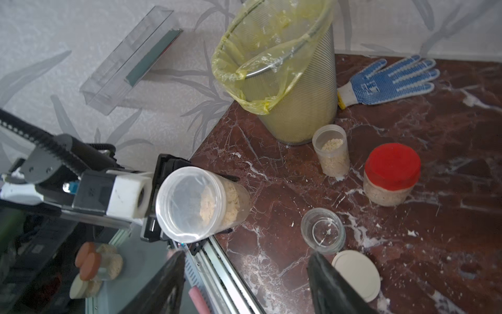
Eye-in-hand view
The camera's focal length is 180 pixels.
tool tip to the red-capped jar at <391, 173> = 29.3 centimetres
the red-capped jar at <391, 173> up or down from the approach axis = down
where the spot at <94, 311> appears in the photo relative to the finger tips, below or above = below
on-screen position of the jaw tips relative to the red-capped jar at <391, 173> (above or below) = below
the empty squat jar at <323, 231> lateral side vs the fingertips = right
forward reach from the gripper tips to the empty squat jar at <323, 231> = 23.2 centimetres
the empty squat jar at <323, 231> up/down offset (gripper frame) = down: 23.3 centimetres
